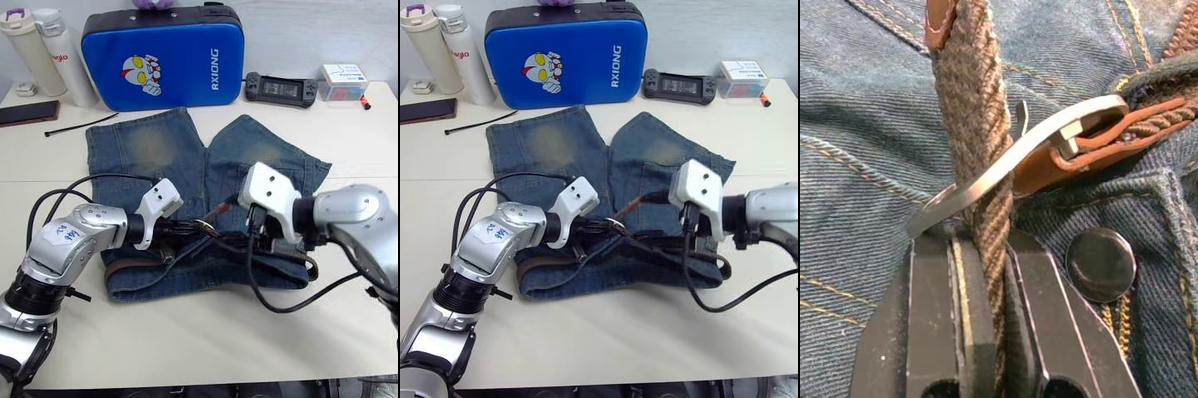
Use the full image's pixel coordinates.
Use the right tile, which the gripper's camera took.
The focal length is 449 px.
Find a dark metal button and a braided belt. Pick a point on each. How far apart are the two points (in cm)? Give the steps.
Dark metal button: pixel (1102, 265), depth ≈ 9.0 cm
Braided belt: pixel (973, 117), depth ≈ 7.4 cm
Difference in the image plane ≈ 3.8 cm
Depth difference = 9.0 - 7.4 = 1.6 cm
Total distance = √(difference in the image plane² + depth difference²) = √(3.8² + 1.6²) = 4.1 cm
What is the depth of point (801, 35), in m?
0.121
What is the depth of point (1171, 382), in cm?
8.0
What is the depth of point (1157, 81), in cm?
11.9
